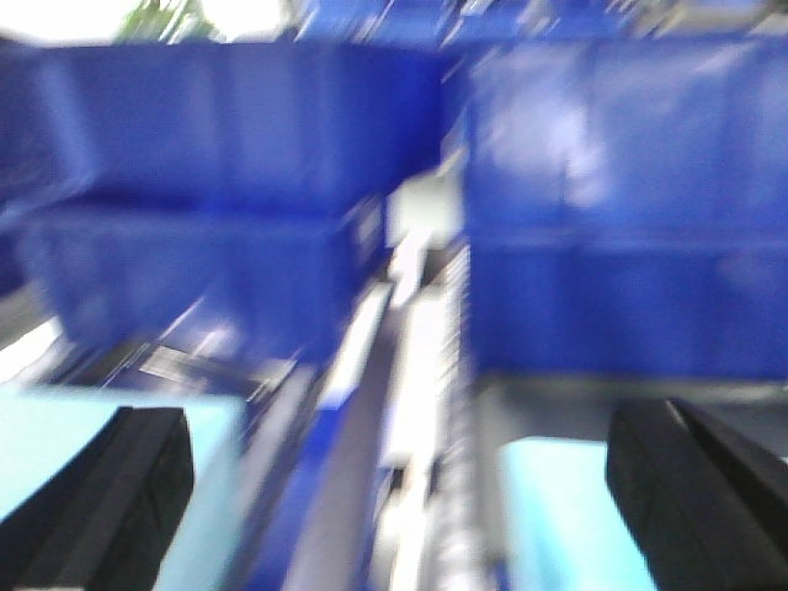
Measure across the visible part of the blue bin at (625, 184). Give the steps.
Physical span ≈ 31.1 cm
Edges: (625, 41), (625, 373)
Apparent span = 373 − 41 = 332 px
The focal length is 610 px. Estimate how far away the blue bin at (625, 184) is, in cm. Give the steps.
Distance from the camera = focal length × physical span ÷ apparent span = 610 × 31.1 ÷ 332 = 57.1 cm
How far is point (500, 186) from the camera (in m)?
0.57
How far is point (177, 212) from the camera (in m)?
0.67
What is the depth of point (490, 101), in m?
0.54
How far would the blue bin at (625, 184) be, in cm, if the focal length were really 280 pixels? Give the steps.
Distance from the camera = focal length × physical span ÷ apparent span = 280 × 31.1 ÷ 332 = 26.2 cm
